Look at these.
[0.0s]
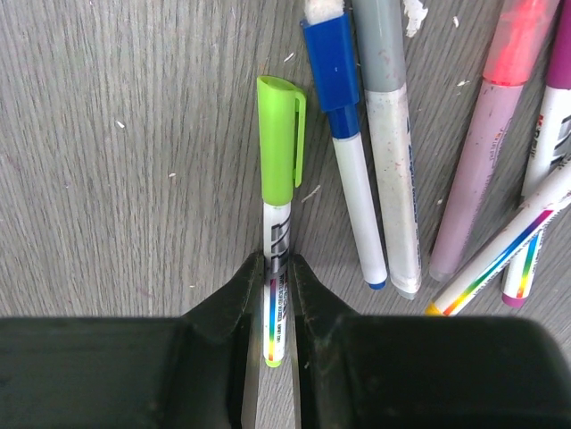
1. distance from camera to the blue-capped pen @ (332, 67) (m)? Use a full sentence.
The blue-capped pen @ (332, 67) has a depth from the camera of 0.095 m.
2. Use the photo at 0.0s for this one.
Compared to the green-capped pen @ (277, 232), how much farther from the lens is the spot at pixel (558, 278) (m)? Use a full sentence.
Along the optical axis, the spot at pixel (558, 278) is offset behind the green-capped pen @ (277, 232) by 0.031 m.
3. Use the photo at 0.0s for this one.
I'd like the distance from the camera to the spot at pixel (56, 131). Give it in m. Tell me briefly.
The depth of the spot at pixel (56, 131) is 0.116 m.
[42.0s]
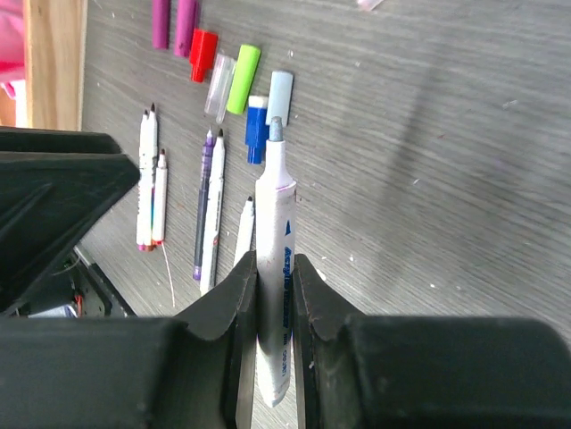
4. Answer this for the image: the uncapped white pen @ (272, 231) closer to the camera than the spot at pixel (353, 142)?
yes
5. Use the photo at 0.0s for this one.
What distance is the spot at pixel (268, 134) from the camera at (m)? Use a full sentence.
From the lens, the spot at pixel (268, 134) is about 0.108 m away.
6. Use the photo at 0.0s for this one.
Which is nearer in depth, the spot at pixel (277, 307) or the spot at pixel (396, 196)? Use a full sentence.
In the comparison between the spot at pixel (277, 307) and the spot at pixel (396, 196), the closer to the camera is the spot at pixel (396, 196).
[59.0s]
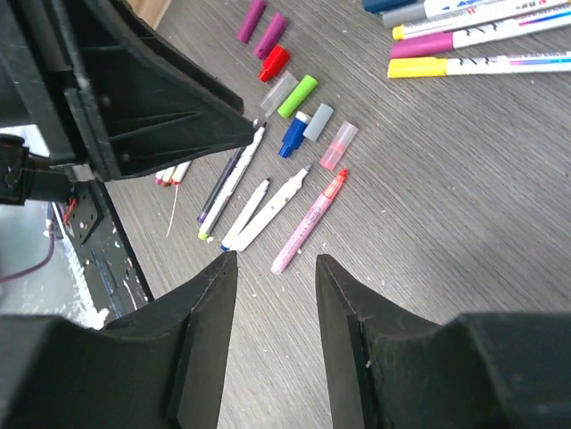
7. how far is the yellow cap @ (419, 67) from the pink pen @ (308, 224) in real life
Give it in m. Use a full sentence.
The actual distance between the pink pen @ (308, 224) and the yellow cap @ (419, 67) is close to 0.139 m.
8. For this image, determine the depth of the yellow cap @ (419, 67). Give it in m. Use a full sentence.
The yellow cap @ (419, 67) has a depth from the camera of 0.240 m.
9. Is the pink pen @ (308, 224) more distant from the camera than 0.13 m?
yes
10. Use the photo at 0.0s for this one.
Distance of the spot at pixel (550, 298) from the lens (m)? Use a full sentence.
Along the camera's viewing axis, the spot at pixel (550, 298) is 0.170 m out.
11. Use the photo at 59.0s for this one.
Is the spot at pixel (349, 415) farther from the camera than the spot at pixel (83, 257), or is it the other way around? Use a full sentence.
Between the spot at pixel (349, 415) and the spot at pixel (83, 257), the one lying at greater depth is the spot at pixel (83, 257).
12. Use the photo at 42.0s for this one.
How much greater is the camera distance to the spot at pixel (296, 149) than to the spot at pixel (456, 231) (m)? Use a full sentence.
The offset in depth of the spot at pixel (296, 149) relative to the spot at pixel (456, 231) is 0.052 m.
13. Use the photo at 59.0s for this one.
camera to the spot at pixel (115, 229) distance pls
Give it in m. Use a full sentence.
The estimated depth of the spot at pixel (115, 229) from the camera is 0.471 m.
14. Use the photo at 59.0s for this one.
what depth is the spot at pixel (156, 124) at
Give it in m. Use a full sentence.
The estimated depth of the spot at pixel (156, 124) from the camera is 0.176 m.
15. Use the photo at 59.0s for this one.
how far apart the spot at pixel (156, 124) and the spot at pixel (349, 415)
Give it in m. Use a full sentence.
As the crow flies, the spot at pixel (156, 124) to the spot at pixel (349, 415) is 0.155 m.
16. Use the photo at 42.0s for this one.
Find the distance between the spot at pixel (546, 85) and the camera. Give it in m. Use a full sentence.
Seen from the camera, the spot at pixel (546, 85) lies at a depth of 0.130 m.
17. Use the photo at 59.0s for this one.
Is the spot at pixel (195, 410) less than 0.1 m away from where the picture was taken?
yes
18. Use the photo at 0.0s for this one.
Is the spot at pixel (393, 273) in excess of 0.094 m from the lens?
yes
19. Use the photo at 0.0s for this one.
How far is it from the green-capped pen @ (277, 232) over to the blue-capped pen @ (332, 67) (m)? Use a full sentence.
The real-world distance between the green-capped pen @ (277, 232) and the blue-capped pen @ (332, 67) is approximately 0.060 m.
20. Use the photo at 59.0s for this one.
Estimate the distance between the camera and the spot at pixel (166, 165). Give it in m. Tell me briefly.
The depth of the spot at pixel (166, 165) is 0.189 m.
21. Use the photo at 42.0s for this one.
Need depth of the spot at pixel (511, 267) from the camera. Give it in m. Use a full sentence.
Seen from the camera, the spot at pixel (511, 267) lies at a depth of 0.146 m.
